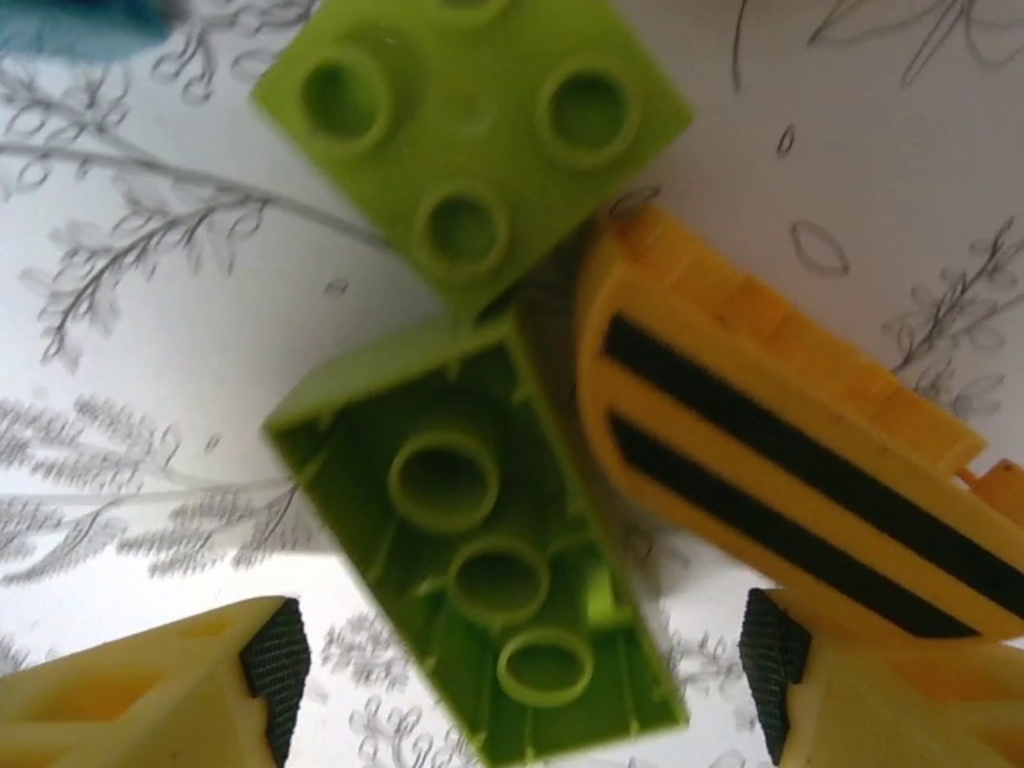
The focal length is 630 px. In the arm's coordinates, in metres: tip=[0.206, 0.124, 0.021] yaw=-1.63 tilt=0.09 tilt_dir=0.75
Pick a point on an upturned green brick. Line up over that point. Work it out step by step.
Upturned green brick: pixel (482, 560)
Where the gripper would land: (524, 621)
Offset right in the image ≈ -0.006 m
Offset up in the image ≈ 0.015 m
Image right, in the arm's axes = (cos(yaw), sin(yaw)) = (cos(-1.63), sin(-1.63)) = (-0.059, -0.998)
Image up, in the arm's axes = (-sin(yaw), cos(yaw)) = (0.998, -0.059)
Move = offset right × image right + offset up × image up = -0.006 × (-0.059, -0.998) + 0.015 × (0.998, -0.059) = (0.015, 0.005) m
New position = tip + move = (0.206, 0.124) + (0.015, 0.005) = (0.221, 0.129) m
Length of the move = √(0.015² + 0.005²) = 0.016 m
Lined up before the move (within 0.02 m)? 0.016 < 0.02, so yes
